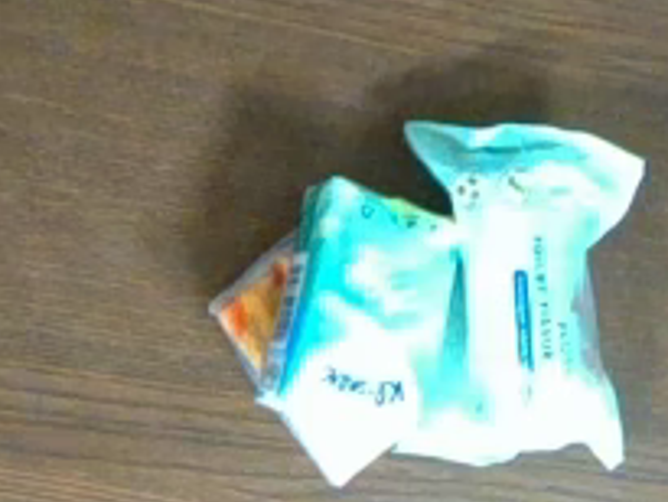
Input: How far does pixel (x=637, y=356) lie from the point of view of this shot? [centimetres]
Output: about 40.8 cm
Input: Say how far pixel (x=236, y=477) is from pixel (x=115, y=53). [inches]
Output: about 6.3 in
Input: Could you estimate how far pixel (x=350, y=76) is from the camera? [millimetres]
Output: about 392 mm
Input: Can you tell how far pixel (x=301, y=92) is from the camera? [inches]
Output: about 15.4 in
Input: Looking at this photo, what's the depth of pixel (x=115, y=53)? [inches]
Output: about 15.0 in
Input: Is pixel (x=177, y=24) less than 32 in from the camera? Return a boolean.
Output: true
